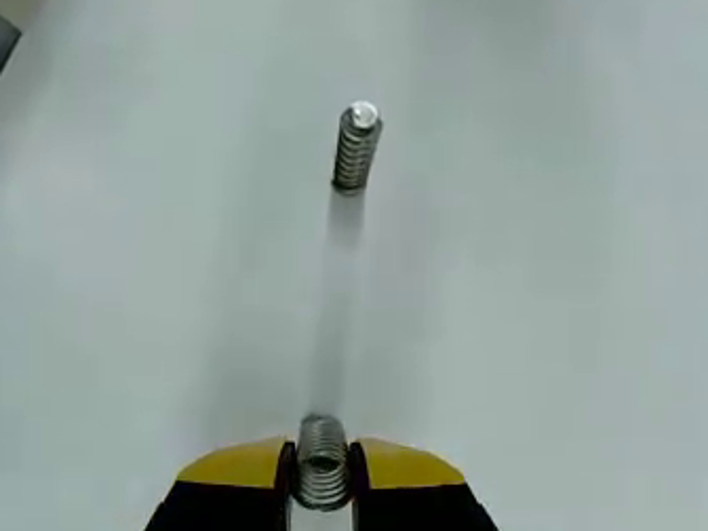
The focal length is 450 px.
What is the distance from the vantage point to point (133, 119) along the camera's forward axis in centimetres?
20.8

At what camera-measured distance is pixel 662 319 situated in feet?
0.685

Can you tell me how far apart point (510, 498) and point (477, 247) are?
0.120 m

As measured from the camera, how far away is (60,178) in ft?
0.638

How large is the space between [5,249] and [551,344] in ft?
0.919

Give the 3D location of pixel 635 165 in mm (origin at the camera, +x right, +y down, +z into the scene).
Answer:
(177, -60, 234)

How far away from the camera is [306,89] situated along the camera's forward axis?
22.1cm

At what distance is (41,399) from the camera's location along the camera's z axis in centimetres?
16.5

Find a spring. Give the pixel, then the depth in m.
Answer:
(321, 462), 0.111 m

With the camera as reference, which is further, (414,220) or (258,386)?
(414,220)

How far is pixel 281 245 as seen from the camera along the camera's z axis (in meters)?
0.197

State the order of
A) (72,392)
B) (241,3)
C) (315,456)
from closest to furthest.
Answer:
(315,456), (72,392), (241,3)

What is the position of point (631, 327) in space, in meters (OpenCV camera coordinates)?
(0.149, 0.034, 0.205)

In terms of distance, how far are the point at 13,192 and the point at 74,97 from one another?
0.066m

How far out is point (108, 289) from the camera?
18.3 cm

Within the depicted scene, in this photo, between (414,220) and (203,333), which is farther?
(414,220)

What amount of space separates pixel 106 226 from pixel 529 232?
208mm

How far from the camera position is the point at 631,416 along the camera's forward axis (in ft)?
0.632
